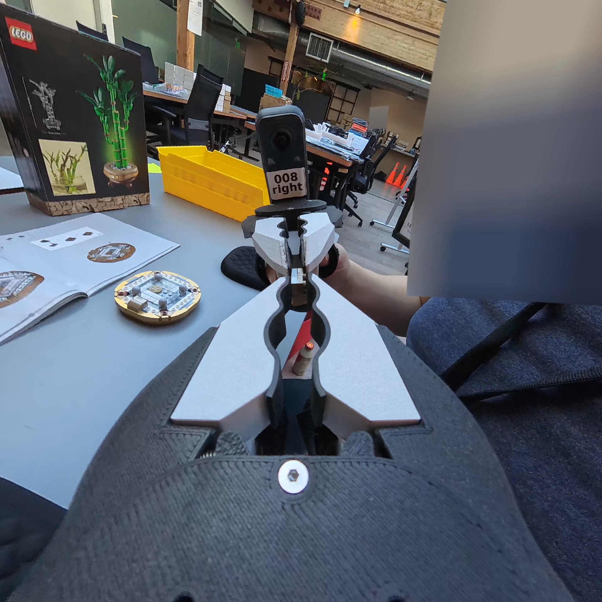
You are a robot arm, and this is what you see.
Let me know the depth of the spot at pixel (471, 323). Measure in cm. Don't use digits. twenty-four centimetres
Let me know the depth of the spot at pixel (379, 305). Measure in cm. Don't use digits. thirty-seven centimetres
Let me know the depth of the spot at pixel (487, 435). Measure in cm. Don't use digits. eighteen centimetres
